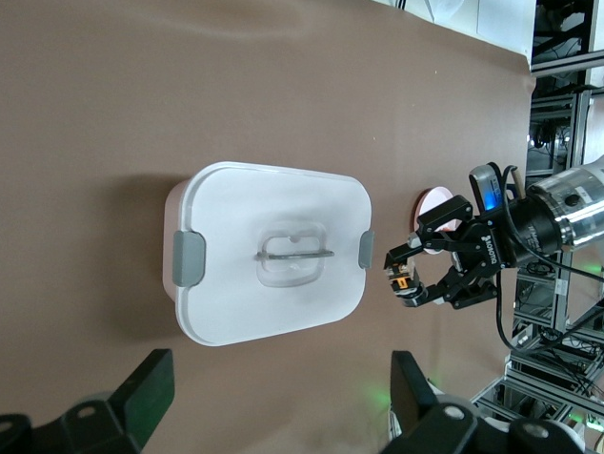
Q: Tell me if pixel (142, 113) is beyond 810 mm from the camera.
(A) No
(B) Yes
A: (A) No
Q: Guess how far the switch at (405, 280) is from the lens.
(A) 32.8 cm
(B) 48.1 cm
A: (B) 48.1 cm
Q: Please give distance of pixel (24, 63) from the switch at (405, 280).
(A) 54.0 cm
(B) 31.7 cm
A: (A) 54.0 cm
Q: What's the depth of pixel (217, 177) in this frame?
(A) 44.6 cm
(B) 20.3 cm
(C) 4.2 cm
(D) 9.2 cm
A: (A) 44.6 cm
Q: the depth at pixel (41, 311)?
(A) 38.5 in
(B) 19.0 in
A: (B) 19.0 in
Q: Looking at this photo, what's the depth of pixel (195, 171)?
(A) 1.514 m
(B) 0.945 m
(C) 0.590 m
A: (C) 0.590 m
